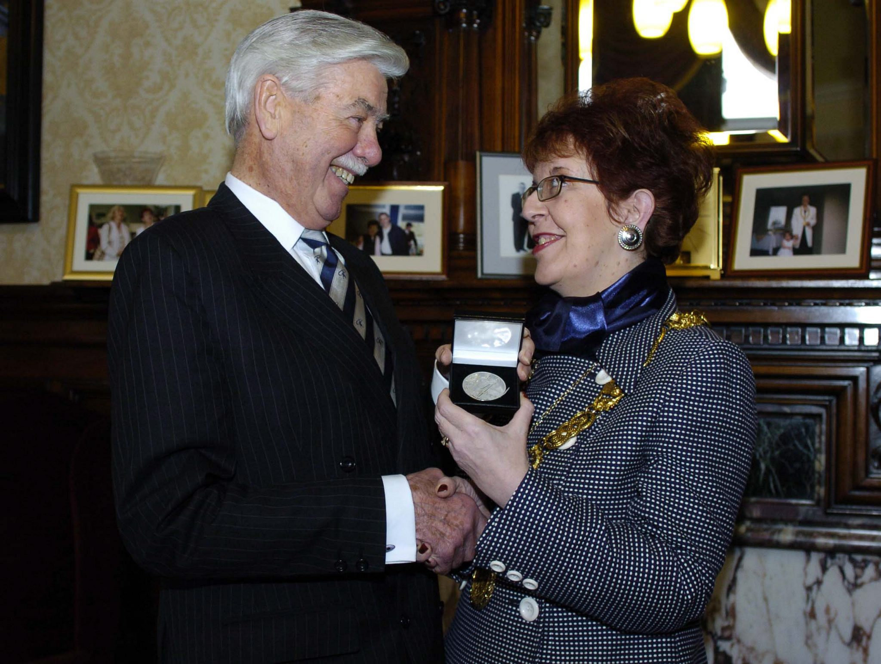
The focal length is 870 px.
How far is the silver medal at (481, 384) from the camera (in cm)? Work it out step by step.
Endpoints: (462, 386), (506, 386)
Physical size ≈ 7.7 cm
Apparent size = 506 − 462 = 44 px
Depth = focal length × physical size / apparent size = 870 × 7.7 / 44 = 152.2 cm
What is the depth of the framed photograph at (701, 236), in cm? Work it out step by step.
Endpoints: (714, 168), (714, 279)
Physical size ≈ 34.5 cm
Apparent size = 279 − 168 = 111 px
Depth = focal length × physical size / apparent size = 870 × 34.5 / 111 = 270.4 cm
